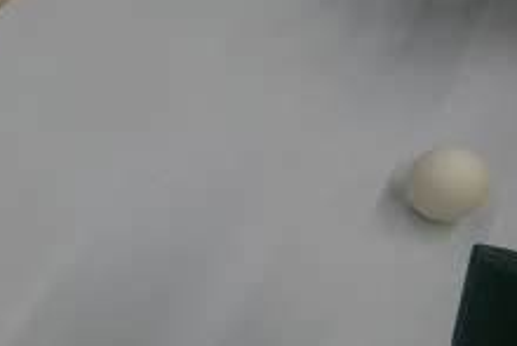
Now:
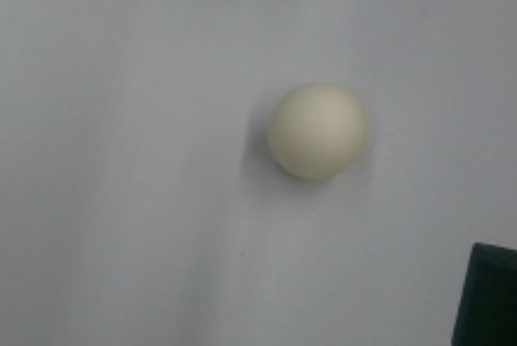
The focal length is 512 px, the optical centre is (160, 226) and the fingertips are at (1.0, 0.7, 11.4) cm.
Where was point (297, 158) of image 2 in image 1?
[426, 200]
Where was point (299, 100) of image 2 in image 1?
[431, 157]
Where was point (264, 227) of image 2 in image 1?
[391, 253]
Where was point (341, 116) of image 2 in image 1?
[466, 169]
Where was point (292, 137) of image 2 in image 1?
[423, 183]
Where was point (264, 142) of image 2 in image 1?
[401, 191]
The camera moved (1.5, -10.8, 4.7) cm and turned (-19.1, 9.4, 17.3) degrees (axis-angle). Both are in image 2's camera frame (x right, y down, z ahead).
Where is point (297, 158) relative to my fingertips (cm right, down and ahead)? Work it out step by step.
Match in image 1: (426, 200)
Lens distortion: small
Corrected for the turn = (426, 200) rotated by (19.1, -9.4, -17.3) degrees = (302, -41)
Shift in y = -41 - 158 = -199 px
Pixels from centre = -41 - 226 = -267 px
Depth = (focal length * move down - pixels from centre * move ahead) / shift = (512 * (-10.8) - (-267) * 4.7) / (-199) = (-5529.6 - (-1254.9)) / (-199) = -4274.7 / (-199) = 21.5 cm
Right of the camera = (x - centre x) * depth / focal length = (297 - 160) * 21.5 / 512 = 5.8 cm
Down from the camera = (y - centre y) * depth / focal length = (158 - 226) * 21.5 / 512 = -2.9 cm
From the fingertips = (right, down, depth) - fingertips = (5.8, -2.9, 21.5) - (1.0, 0.7, 11.4) = (4.8, -3.6, 10.1) cm
Between the fingers? no
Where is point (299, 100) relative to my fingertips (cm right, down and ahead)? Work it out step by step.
Match in image 1: (431, 157)
Lens distortion: small
Corrected for the turn = (431, 157) rotated by (19.1, -9.4, -17.3) degrees = (299, -92)
Shift in y = -92 - 100 = -192 px
Pixels from centre = -92 - 226 = -318 px
Depth = (focal length * move down - pixels from centre * move ahead) / shift = (512 * (-10.8) - (-318) * 4.7) / (-192) = (-5529.6 - (-1494.6)) / (-192) = -4035 / (-192) = 21.0 cm
Right of the camera = (x - centre x) * depth / focal length = (299 - 160) * 21.0 / 512 = 5.7 cm
Down from the camera = (y - centre y) * depth / focal length = (100 - 226) * 21.0 / 512 = -5.2 cm
From the fingertips = (right, down, depth) - fingertips = (5.7, -5.2, 21.0) - (1.0, 0.7, 11.4) = (4.7, -5.9, 9.6) cm
Between the fingers? no
